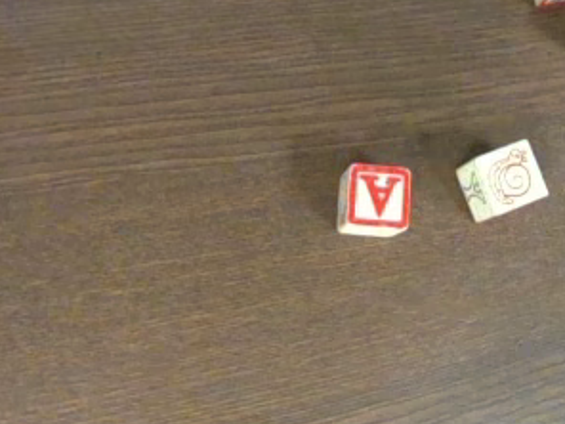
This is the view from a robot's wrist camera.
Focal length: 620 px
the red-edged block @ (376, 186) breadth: 3 cm
